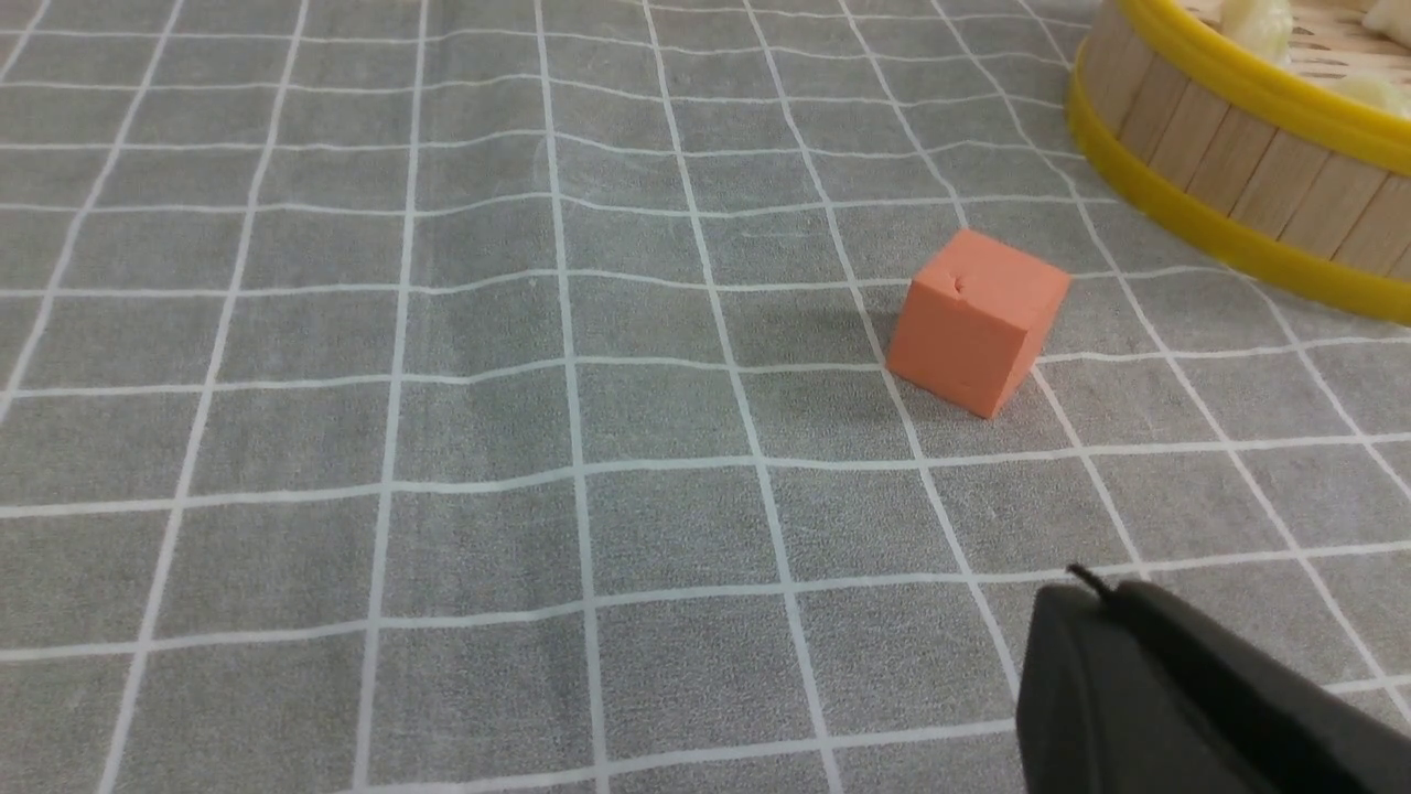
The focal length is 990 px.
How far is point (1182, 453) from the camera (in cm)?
29.3
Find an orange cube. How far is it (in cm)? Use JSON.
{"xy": [987, 293], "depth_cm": 28.1}
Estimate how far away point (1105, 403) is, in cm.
30.4
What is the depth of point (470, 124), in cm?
37.1
